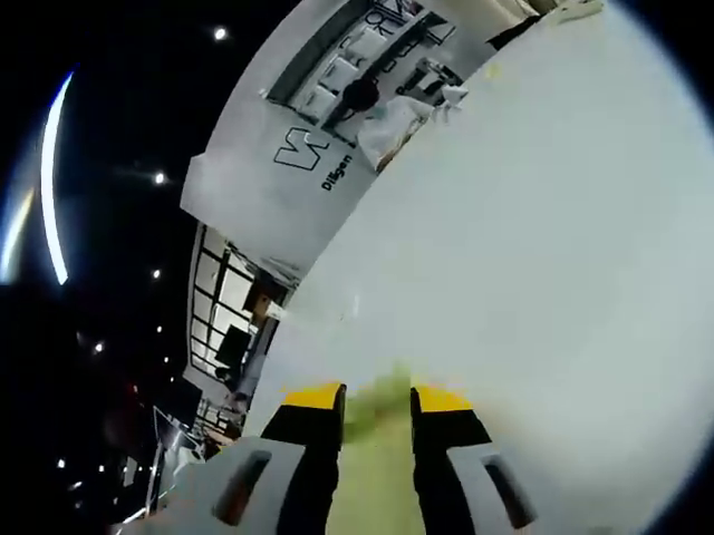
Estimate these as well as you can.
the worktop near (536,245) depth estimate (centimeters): 12
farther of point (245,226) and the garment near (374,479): point (245,226)
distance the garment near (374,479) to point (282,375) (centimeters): 44
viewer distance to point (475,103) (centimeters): 34
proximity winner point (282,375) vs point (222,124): point (282,375)
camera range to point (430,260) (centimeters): 22
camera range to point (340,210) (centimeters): 257
